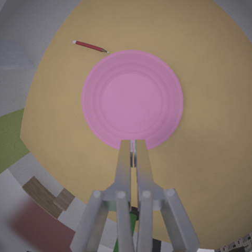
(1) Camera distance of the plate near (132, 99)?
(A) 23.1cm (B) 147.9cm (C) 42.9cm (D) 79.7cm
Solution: (A)
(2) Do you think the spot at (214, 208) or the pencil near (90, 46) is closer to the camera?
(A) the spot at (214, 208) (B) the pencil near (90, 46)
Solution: (B)
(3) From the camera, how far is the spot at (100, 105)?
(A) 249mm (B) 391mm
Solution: (A)
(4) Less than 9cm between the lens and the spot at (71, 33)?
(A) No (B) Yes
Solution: (A)
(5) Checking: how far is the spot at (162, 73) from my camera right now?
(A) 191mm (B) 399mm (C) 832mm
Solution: (A)
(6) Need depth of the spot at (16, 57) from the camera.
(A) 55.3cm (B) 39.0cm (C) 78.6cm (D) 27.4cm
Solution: (C)
